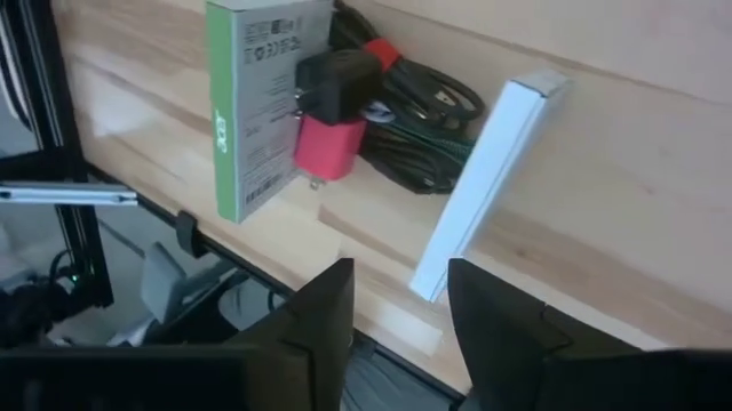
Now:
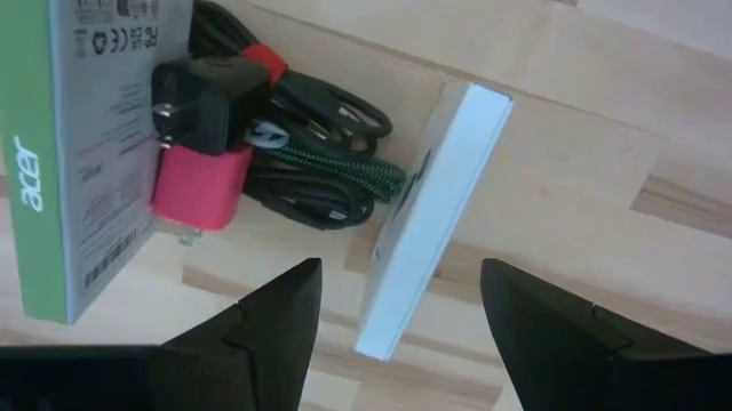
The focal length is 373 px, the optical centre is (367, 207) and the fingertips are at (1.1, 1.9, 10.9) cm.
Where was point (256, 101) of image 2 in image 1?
[368, 85]
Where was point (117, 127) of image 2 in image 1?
[269, 104]
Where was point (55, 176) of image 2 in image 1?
[232, 132]
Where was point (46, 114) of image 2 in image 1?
[229, 97]
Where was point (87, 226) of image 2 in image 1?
[248, 165]
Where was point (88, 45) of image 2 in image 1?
[252, 56]
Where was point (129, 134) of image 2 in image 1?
[278, 108]
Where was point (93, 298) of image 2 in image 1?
[251, 212]
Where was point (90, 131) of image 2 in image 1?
[252, 106]
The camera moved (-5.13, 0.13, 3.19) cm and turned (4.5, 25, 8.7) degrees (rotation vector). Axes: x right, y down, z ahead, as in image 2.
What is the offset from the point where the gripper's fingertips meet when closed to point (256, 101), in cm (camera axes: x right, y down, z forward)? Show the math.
In image 1: (368, 85)
Lens distortion: small
Without the rotation = (368, 85) rotated by (-4.5, -25, -8.7) degrees = (178, 120)
Parallax in x = 178 - 256 = -78 px
Pixels from centre = 178 - 367 = -189 px
Depth = (focal length * move right - pixels from centre * move ahead) / parallax = (373 * (-5.13) - (-189) * 3.19) / (-78) = (-1913.49 - (-602.91)) / (-78) = -1310.58 / (-78) = 16.8 cm
Right of the camera = (x - centre x) * depth / focal length = (256 - 367) * 16.8 / 373 = -5.0 cm
Down from the camera = (y - centre y) * depth / focal length = (101 - 207) * 16.8 / 373 = -4.8 cm
Offset = (right, down, depth) - fingertips = (-5.0, -4.8, 16.8) - (1.1, 1.9, 10.9) = (-6.1, -6.7, 5.9) cm
Would closing now pinch that exact spot? no
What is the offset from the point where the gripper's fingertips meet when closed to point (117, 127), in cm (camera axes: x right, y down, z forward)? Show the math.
In image 1: (269, 104)
Lens distortion: small
Without the rotation = (269, 104) rotated by (-4.5, -25, -8.7) degrees = (44, 147)
Parallax in x = 44 - 117 = -73 px
Pixels from centre = 44 - 367 = -323 px
Depth = (focal length * move right - pixels from centre * move ahead) / parallax = (373 * (-5.13) - (-323) * 3.19) / (-73) = (-1913.49 - (-1030.37)) / (-73) = -883.12 / (-73) = 12.1 cm
Right of the camera = (x - centre x) * depth / focal length = (117 - 367) * 12.1 / 373 = -8.1 cm
Down from the camera = (y - centre y) * depth / focal length = (127 - 207) * 12.1 / 373 = -2.6 cm
Offset = (right, down, depth) - fingertips = (-8.1, -2.6, 12.1) - (1.1, 1.9, 10.9) = (-9.2, -4.5, 1.2) cm
Would closing now pinch that exact spot? no
